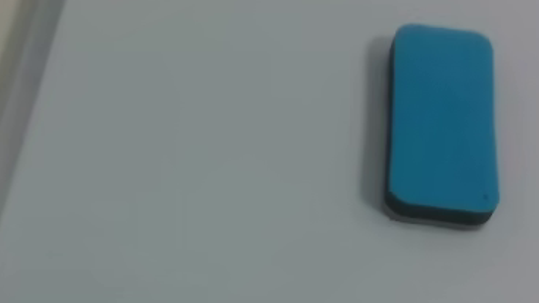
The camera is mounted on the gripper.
1. Before I do anything, I need to know how wide the turquoise eraser is.
1) 50 millimetres 2) 113 millimetres 3) 170 millimetres 4) 75 millimetres
1)
2. From the camera, how far is the turquoise eraser?
1) 734 millimetres 2) 404 millimetres
2)
